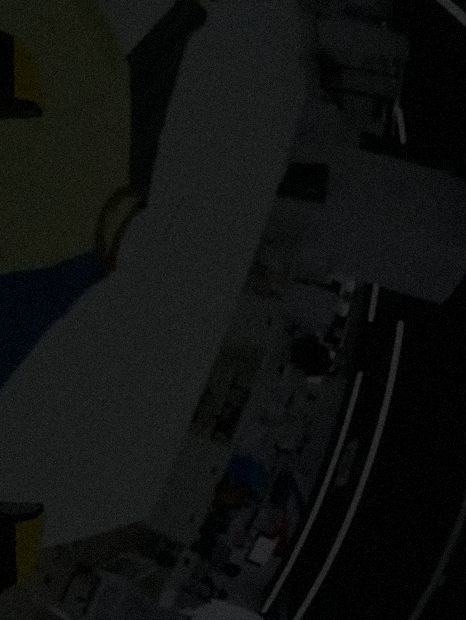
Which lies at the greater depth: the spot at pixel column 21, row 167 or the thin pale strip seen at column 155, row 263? the thin pale strip seen at column 155, row 263
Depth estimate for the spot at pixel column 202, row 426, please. 4.1 meters
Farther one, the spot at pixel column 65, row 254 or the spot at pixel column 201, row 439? the spot at pixel column 201, row 439
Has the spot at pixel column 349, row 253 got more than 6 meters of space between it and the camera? no
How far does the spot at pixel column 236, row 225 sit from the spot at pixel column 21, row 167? 0.8 meters
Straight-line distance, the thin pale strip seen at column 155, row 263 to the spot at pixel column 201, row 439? 1.9 meters
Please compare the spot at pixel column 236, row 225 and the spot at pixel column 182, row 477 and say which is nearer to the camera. the spot at pixel column 236, row 225
